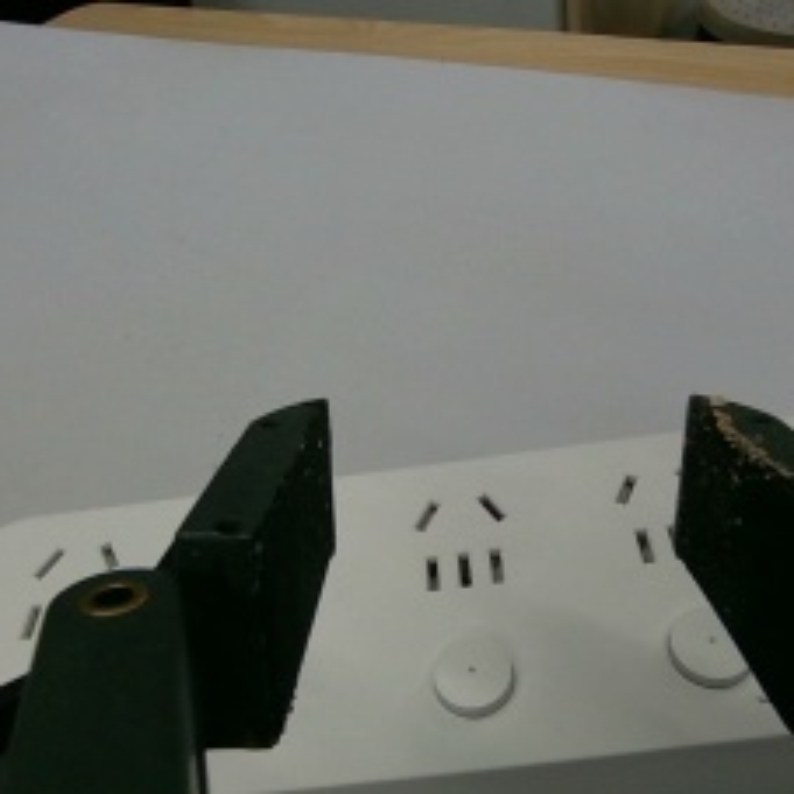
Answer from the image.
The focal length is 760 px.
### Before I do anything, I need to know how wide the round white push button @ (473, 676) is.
The round white push button @ (473, 676): about 1.3 centimetres.

